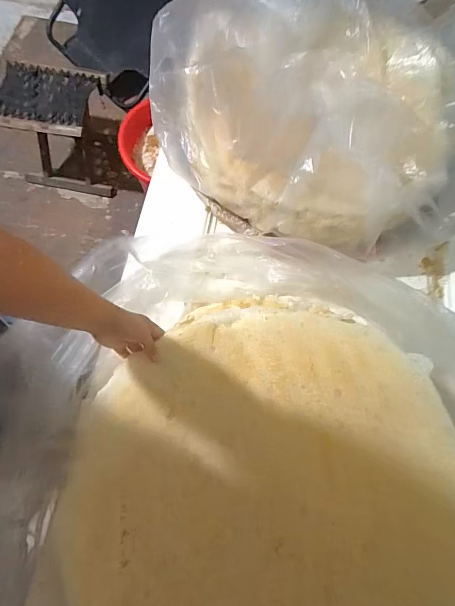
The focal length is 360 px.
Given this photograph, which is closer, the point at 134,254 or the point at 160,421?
the point at 160,421

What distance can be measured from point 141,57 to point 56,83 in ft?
1.260

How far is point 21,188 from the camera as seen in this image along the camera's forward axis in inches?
48.32

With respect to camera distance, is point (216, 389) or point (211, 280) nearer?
point (216, 389)

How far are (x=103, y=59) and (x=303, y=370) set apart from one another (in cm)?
137.2

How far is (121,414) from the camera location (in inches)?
21.00

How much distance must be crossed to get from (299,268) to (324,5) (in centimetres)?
53.8

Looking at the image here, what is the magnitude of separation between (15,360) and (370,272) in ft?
1.952

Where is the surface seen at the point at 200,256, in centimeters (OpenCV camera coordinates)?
(-5.1, -9.3, 69.1)

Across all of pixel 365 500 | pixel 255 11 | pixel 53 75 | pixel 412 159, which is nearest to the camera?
pixel 365 500

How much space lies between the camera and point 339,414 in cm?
52.6

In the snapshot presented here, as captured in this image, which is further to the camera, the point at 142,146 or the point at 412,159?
the point at 142,146

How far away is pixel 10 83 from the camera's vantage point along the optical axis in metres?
1.001

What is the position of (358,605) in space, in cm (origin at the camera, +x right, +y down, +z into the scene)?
(16.6, 37.7, 50.0)

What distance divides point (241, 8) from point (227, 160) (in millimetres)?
374

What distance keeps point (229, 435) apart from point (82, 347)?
27.4cm

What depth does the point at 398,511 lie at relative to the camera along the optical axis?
49.7cm

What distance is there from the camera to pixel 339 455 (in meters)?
0.519

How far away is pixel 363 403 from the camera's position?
52.3cm

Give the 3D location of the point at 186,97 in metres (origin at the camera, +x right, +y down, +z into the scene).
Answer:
(-0.075, -0.382, 0.632)

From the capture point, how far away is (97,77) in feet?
3.272

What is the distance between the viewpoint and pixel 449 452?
49.9 cm

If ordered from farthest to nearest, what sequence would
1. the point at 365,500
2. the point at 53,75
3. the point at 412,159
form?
the point at 53,75
the point at 412,159
the point at 365,500
